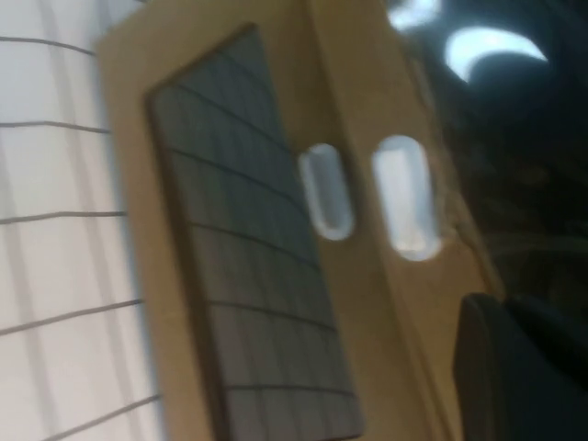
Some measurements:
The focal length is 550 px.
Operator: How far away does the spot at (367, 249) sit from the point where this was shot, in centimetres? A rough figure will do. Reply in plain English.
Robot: The spot at (367, 249) has a depth from the camera of 19 centimetres.
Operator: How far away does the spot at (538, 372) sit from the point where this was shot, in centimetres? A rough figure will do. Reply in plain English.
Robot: The spot at (538, 372) has a depth from the camera of 6 centimetres.
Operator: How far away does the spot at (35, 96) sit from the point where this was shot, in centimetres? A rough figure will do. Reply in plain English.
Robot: The spot at (35, 96) has a depth from the camera of 28 centimetres.
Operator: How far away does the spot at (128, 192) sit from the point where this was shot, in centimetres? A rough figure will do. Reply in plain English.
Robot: The spot at (128, 192) has a depth from the camera of 28 centimetres.
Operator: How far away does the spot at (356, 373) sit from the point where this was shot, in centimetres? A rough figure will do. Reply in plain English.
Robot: The spot at (356, 373) has a depth from the camera of 19 centimetres.
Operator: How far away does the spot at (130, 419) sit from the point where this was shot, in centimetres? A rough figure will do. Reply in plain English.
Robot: The spot at (130, 419) has a depth from the camera of 26 centimetres.
